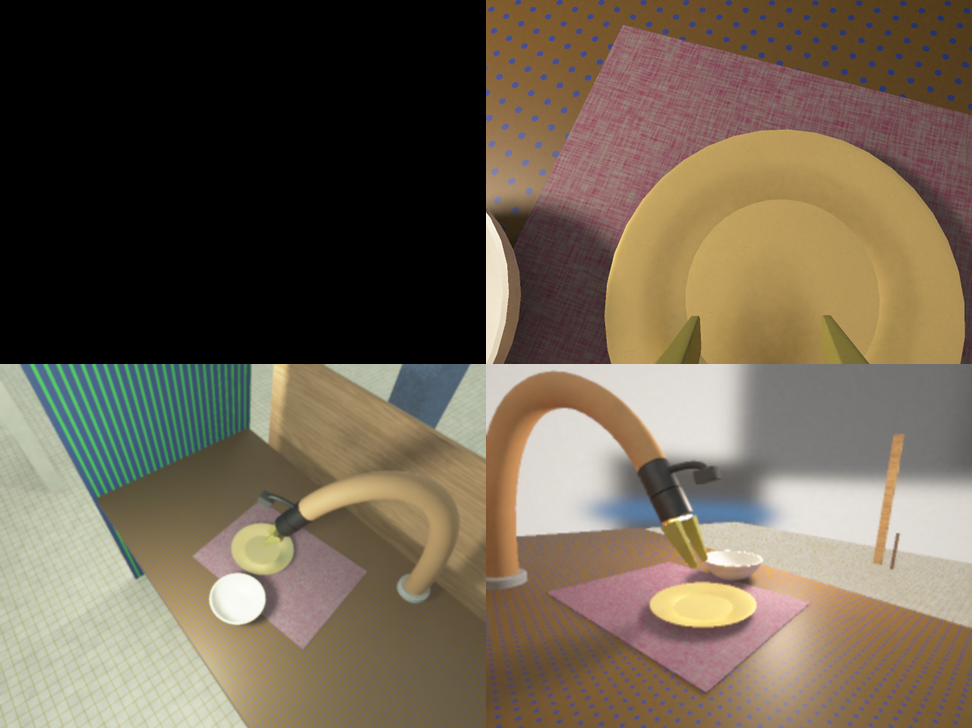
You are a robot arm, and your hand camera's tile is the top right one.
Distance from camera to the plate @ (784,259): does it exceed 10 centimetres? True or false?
True
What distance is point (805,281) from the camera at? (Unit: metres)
0.226 metres
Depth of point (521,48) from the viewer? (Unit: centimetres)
30.4 centimetres
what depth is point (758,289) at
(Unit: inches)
9.0 inches
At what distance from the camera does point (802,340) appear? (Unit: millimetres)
217 millimetres
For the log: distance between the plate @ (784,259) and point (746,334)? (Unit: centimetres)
5.0 centimetres
